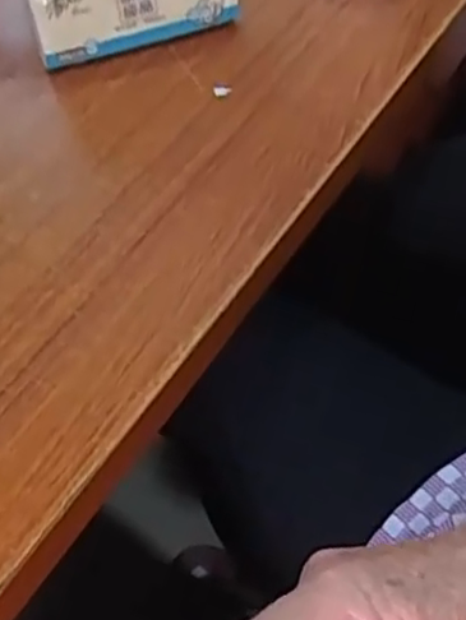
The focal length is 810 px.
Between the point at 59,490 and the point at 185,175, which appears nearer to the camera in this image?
the point at 59,490

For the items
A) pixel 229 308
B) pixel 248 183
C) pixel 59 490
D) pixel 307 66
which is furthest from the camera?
pixel 307 66

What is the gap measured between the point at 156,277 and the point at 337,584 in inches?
8.13

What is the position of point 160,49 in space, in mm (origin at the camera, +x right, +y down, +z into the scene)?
(-48, -171, 537)

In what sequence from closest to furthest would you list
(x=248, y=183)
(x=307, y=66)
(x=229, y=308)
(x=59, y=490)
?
(x=59, y=490)
(x=229, y=308)
(x=248, y=183)
(x=307, y=66)

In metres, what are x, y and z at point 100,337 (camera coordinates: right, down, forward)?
(-0.067, 0.014, 0.406)

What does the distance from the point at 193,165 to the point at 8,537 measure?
0.786 feet

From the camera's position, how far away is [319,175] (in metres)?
0.464

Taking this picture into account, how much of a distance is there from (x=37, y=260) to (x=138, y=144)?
0.332 ft

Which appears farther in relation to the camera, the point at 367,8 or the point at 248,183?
the point at 367,8

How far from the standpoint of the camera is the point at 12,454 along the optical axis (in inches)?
14.55

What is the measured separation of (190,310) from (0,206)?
138 millimetres

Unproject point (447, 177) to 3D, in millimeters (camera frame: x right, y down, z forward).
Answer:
(188, -116, 721)

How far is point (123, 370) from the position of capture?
39.3 centimetres

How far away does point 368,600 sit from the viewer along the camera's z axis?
26.9cm

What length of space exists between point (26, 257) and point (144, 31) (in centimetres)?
18.3

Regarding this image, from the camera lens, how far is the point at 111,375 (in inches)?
15.41

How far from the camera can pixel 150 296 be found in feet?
1.376

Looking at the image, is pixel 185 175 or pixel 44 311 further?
pixel 185 175

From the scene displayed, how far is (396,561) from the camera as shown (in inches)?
11.09

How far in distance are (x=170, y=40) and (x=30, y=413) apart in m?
0.281

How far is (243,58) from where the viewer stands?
538 millimetres

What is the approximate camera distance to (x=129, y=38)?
20.82 inches
